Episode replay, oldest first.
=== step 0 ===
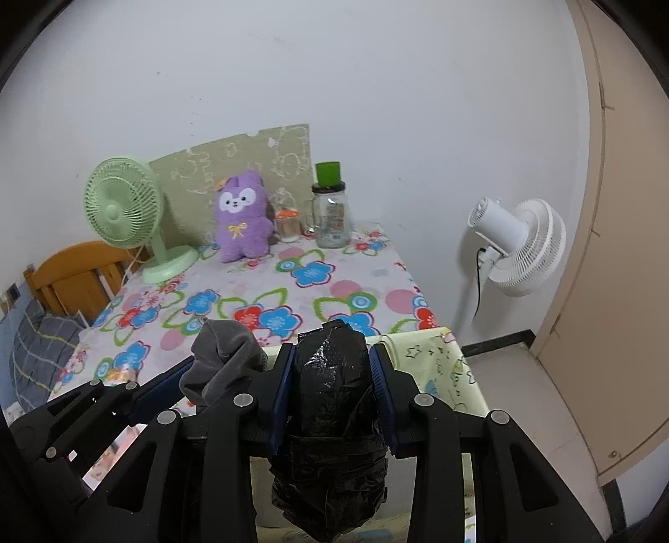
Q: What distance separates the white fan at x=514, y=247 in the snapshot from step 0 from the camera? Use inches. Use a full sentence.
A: The white fan at x=514, y=247 in the snapshot from step 0 has a depth from the camera of 21.4 in.
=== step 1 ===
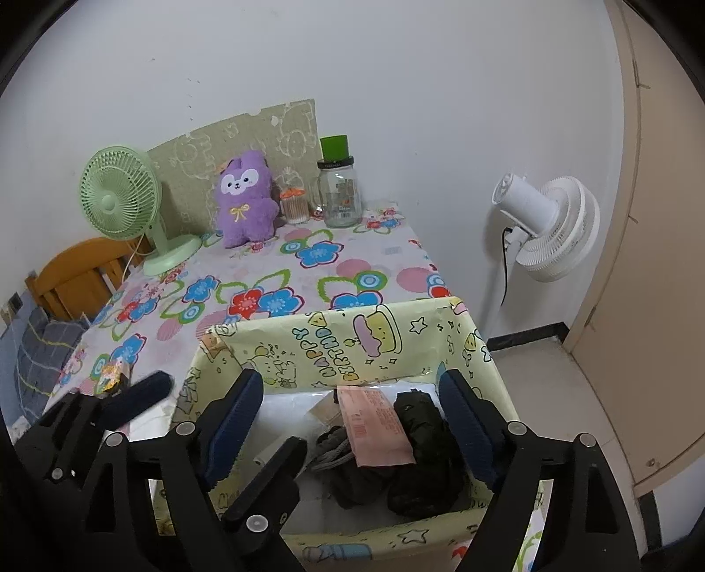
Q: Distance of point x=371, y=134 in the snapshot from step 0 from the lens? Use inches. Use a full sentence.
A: The camera is separated from point x=371, y=134 in the snapshot from step 0 by 22.2 in.
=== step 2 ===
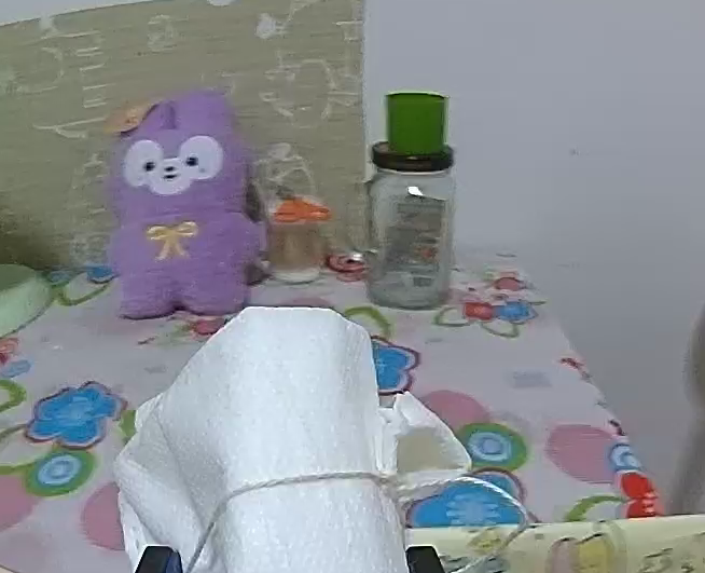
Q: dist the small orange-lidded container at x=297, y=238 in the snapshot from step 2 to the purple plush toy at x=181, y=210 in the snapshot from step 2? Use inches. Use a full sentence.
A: The purple plush toy at x=181, y=210 in the snapshot from step 2 lies at a distance from the small orange-lidded container at x=297, y=238 in the snapshot from step 2 of about 4.6 in.
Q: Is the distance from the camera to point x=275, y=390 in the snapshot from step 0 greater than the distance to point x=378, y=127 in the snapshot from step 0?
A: no
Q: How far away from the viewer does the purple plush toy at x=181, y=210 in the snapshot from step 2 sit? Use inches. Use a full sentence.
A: Measured from the camera, the purple plush toy at x=181, y=210 in the snapshot from step 2 is 22.7 in away.
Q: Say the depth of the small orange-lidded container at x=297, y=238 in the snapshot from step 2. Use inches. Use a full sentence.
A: Along the camera's viewing axis, the small orange-lidded container at x=297, y=238 in the snapshot from step 2 is 25.0 in out.
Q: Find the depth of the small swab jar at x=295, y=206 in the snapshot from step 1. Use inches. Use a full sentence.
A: The distance between the lens and the small swab jar at x=295, y=206 in the snapshot from step 1 is 22.4 in.
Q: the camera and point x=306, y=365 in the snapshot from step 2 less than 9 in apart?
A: yes
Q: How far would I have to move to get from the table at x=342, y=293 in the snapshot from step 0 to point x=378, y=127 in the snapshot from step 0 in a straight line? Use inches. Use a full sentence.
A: Going straight from the table at x=342, y=293 in the snapshot from step 0 to point x=378, y=127 in the snapshot from step 0 covers 17.3 in.
